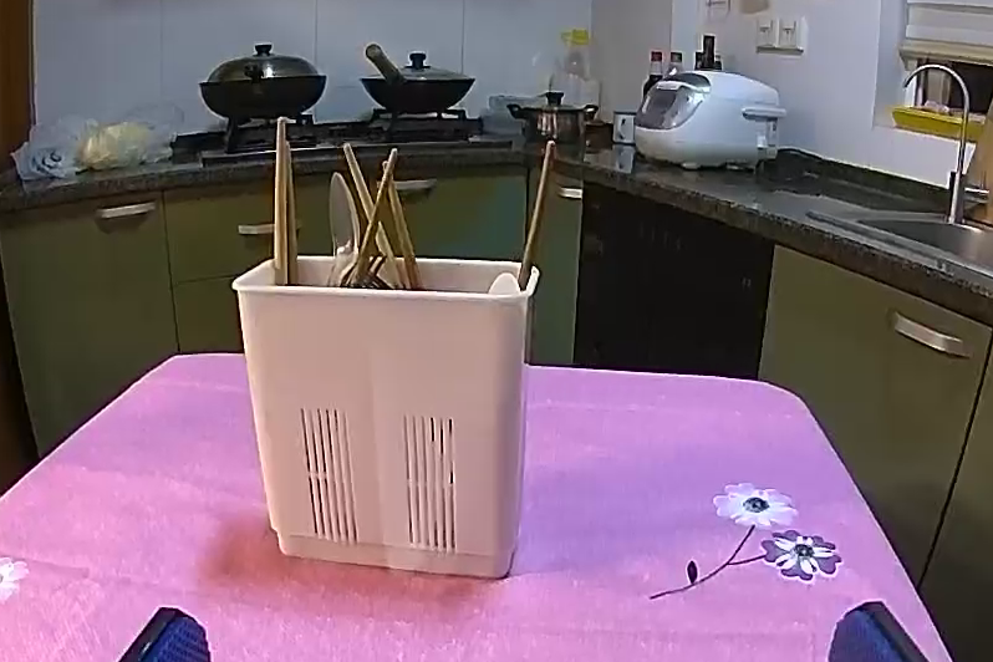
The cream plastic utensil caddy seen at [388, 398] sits 36.4 centimetres from the camera.
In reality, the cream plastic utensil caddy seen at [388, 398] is 13.8 centimetres wide.
